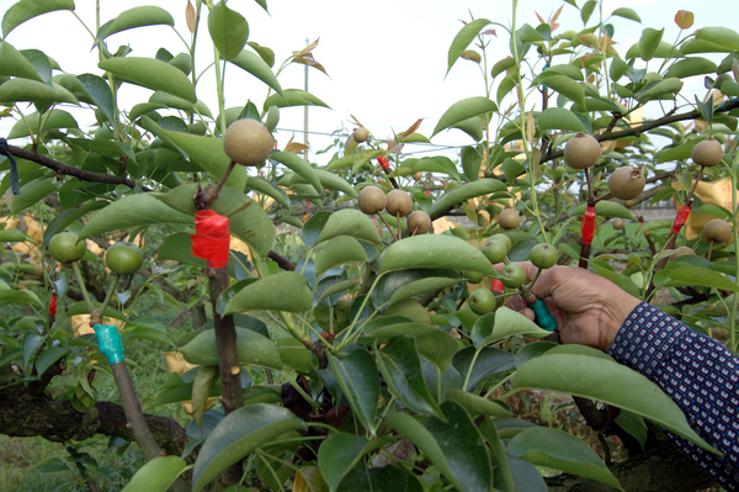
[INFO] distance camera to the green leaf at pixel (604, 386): 403 mm
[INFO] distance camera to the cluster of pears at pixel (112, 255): 510 mm
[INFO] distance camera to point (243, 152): 345 mm
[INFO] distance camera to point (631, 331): 623 mm
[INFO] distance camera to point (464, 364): 518 mm
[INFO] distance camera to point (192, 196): 358 mm
